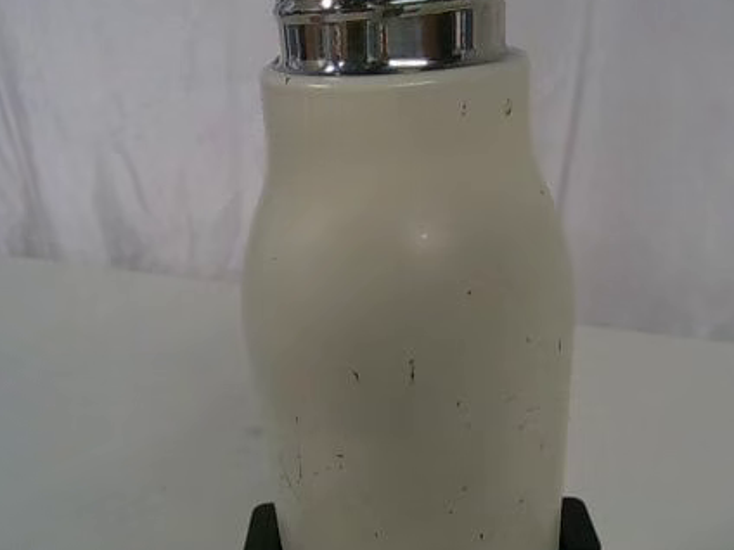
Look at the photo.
> What's the camera's distance to the thermos at (416, 379)? Reply in plain English.
The image puts the thermos at (416, 379) at a depth of 118 millimeters.
> Farther one, the point at (395, 523) or the point at (227, 422)? Reply in plain English.
Of the point at (395, 523) and the point at (227, 422), the one with the larger depth is the point at (227, 422).
> Which is closer: the point at (127, 187), the point at (215, 298)? Reply in plain English.
Between the point at (127, 187) and the point at (215, 298), the one that comes first in depth is the point at (215, 298).
> How far from the camera would you say the point at (712, 168) is? Reply in plain English.
Along the camera's viewing axis, the point at (712, 168) is 431 millimeters out.
> how far is it the thermos at (416, 379) to the point at (215, 298)
Reply in plain English.
Measured point to point, the thermos at (416, 379) and the point at (215, 298) are 437 millimeters apart.
> At what distance from the camera does the point at (115, 412) appear? Reply in plain English.
The point at (115, 412) lies at roughly 401 millimeters from the camera.
> What depth does the camera see the point at (234, 379) at? Reply in plain English.
The point at (234, 379) appears at a camera distance of 424 millimeters.
